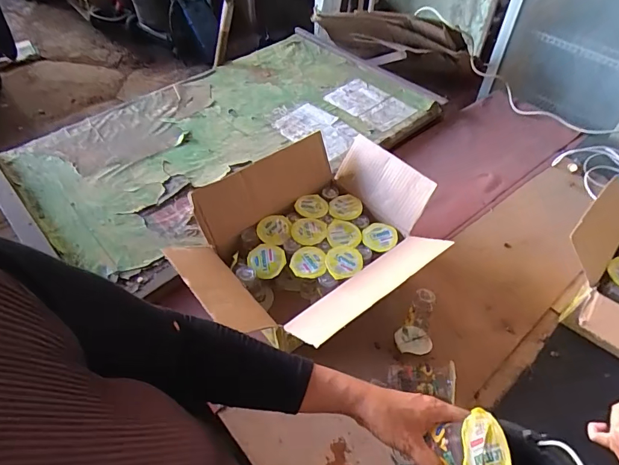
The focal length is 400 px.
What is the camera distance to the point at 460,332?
0.843 meters

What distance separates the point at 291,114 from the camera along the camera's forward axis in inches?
47.43

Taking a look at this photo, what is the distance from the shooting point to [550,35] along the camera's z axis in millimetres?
1372

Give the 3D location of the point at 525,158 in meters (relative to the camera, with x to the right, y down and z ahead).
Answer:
(0.632, -0.216, 1.184)

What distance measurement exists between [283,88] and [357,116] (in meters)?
0.264

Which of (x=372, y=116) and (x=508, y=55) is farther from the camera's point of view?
(x=508, y=55)

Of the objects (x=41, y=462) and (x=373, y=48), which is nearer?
(x=41, y=462)

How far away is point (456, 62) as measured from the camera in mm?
1502

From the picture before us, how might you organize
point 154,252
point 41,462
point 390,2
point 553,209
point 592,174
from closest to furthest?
point 41,462 → point 154,252 → point 553,209 → point 592,174 → point 390,2

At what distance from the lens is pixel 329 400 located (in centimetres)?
44.0

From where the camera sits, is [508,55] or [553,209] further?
[508,55]

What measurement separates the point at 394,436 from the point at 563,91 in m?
1.541

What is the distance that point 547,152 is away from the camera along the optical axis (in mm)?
1197

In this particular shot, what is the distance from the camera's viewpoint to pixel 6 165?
1.027m

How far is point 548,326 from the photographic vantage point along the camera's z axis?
86.2 cm

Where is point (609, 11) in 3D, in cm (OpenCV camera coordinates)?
(91.9, -67.5, 123.9)

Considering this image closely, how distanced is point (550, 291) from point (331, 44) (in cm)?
110.6

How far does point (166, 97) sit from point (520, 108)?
1157mm

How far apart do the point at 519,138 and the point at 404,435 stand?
1120 mm

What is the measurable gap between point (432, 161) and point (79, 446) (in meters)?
1.091

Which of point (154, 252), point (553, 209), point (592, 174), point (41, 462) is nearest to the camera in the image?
point (41, 462)

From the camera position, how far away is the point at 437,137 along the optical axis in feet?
4.021

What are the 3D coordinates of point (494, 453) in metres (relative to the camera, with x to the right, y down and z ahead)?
(0.181, 0.216, 0.396)
